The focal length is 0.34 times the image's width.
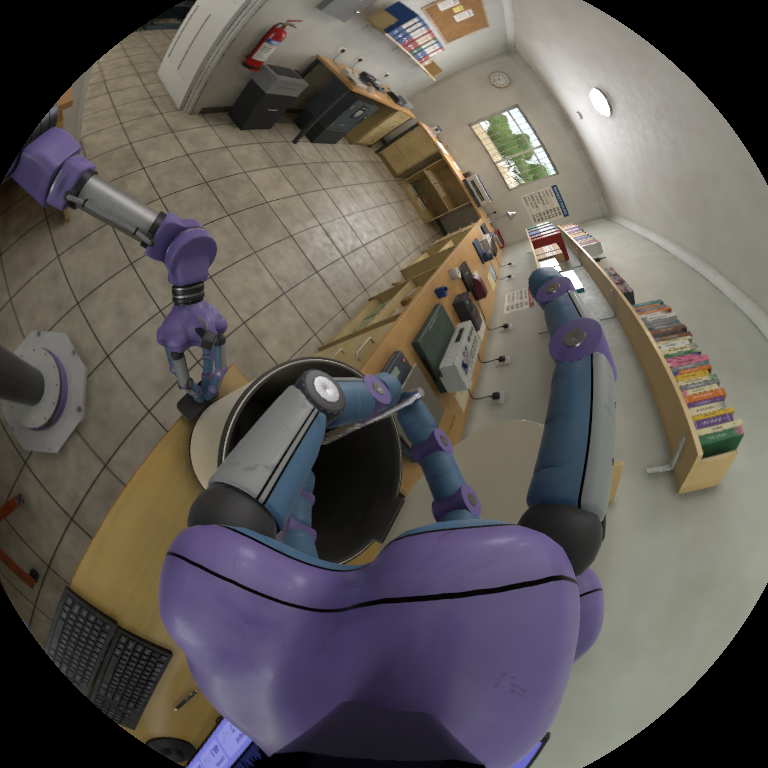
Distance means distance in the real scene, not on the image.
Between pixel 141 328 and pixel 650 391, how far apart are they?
7.341 ft

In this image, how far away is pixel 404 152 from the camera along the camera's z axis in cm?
250.6

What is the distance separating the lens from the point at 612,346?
0.953 m

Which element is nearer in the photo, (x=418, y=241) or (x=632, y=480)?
(x=632, y=480)

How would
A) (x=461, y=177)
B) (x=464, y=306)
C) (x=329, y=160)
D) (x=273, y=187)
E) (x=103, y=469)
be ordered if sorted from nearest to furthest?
(x=103, y=469) → (x=464, y=306) → (x=273, y=187) → (x=329, y=160) → (x=461, y=177)

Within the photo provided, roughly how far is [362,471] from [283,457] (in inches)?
14.10

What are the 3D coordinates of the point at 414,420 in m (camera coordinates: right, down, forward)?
(0.019, 0.023, 0.161)

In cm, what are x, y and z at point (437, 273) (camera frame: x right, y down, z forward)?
(28.0, -57.9, 126.2)

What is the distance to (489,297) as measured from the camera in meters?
1.975

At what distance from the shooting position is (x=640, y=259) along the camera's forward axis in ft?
3.977

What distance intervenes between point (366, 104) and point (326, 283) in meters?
1.975

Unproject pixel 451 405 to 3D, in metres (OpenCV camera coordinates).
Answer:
(0.300, 0.096, 1.130)

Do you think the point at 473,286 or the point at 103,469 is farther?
the point at 473,286

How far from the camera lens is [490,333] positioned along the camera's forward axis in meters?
1.736

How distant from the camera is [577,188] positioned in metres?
2.192

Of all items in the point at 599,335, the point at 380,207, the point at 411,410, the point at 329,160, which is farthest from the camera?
the point at 380,207

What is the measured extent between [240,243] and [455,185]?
3.372 meters

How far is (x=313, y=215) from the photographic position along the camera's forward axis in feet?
5.611

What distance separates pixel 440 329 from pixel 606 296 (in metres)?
1.216

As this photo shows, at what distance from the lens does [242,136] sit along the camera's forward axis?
3.926 feet

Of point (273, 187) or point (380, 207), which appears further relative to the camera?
point (380, 207)

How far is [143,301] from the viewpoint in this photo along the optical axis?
824 mm

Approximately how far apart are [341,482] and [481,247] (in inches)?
97.13
